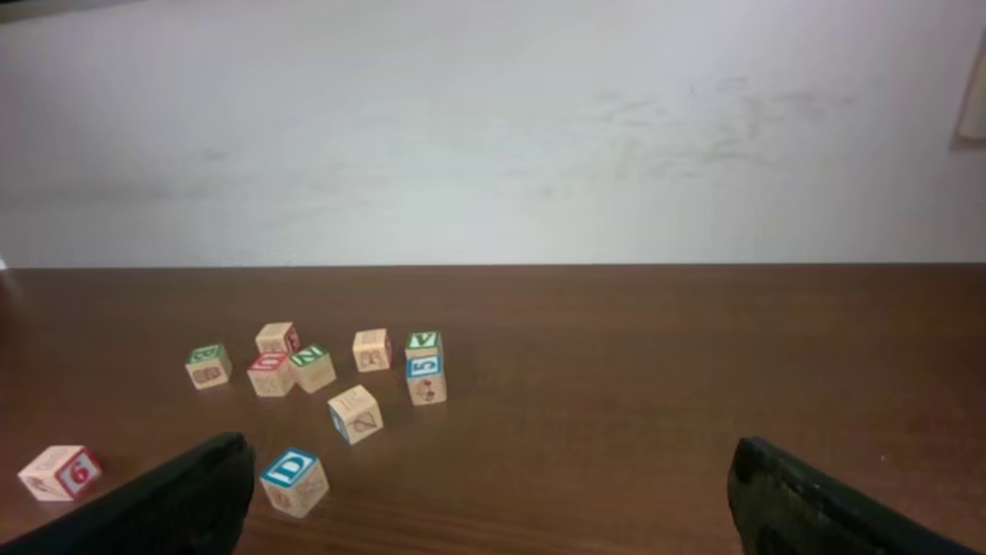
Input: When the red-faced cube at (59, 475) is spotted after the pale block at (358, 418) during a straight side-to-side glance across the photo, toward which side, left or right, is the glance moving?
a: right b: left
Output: b
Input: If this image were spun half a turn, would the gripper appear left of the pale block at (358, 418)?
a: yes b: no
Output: a
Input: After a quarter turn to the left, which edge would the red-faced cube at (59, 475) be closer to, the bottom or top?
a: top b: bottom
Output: b
